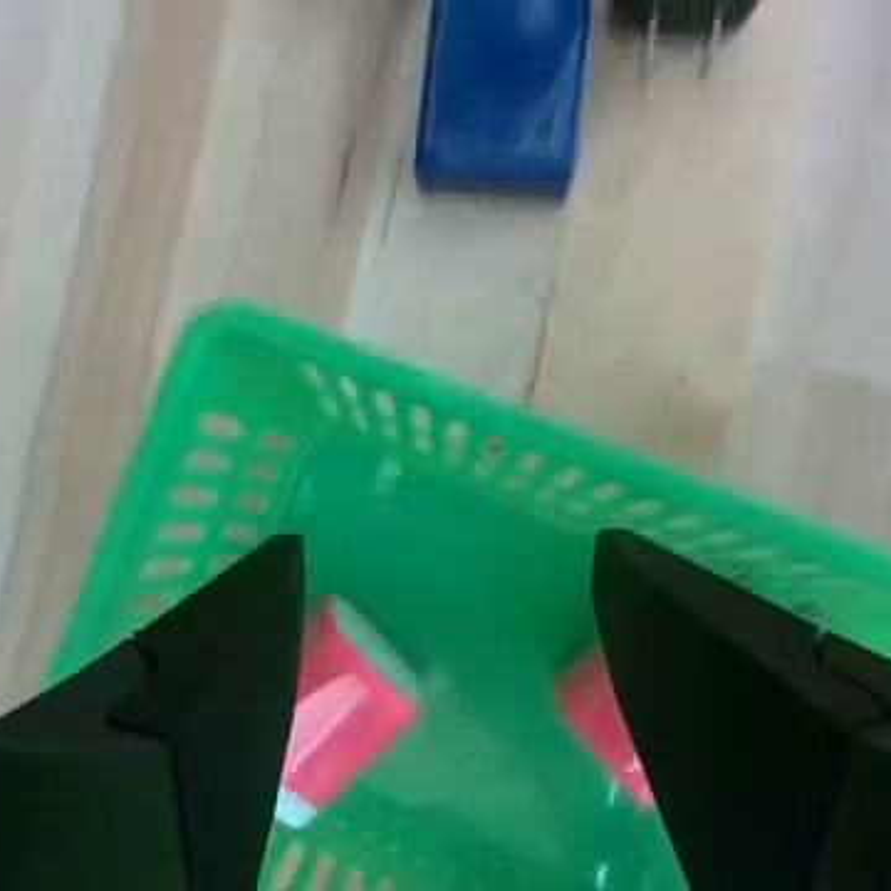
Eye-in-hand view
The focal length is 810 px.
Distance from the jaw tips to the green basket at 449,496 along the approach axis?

2.9 in

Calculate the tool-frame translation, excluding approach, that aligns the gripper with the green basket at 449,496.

right 0.1 in and down 0.8 in

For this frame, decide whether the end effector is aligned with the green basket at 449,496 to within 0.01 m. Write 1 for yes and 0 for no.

0

